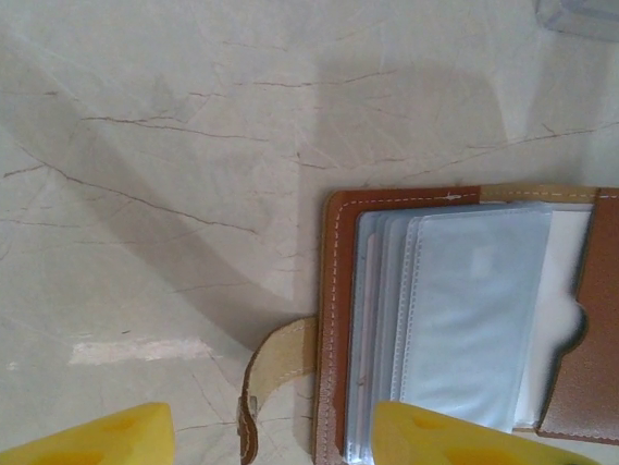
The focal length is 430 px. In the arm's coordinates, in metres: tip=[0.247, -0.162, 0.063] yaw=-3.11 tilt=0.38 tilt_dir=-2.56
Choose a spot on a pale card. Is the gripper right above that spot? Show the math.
Pale card: pixel (559, 286)
Going straight down, the gripper lands at: (223, 337)
Error right in the picture ≈ 0.124 m
Error up in the picture ≈ 0.008 m
Picture right, in the arm's axes = (cos(yaw), sin(yaw)) = (cos(-3.11), sin(-3.11)) = (-1.000, -0.032)
Picture up, in the arm's axes = (-sin(yaw), cos(yaw)) = (0.032, -1.000)
Move = error right × picture right + error up × picture up = 0.124 × (-1.000, -0.032) + 0.008 × (0.032, -1.000) = (-0.124, -0.012) m
New position = tip + move = (0.247, -0.162) + (-0.124, -0.012) = (0.123, -0.174) m
Distance to move = √((-0.124)² + (-0.012)²) = 0.125 m
Lined up (within 0.02 m)? 0.125 ≥ 0.02, so no
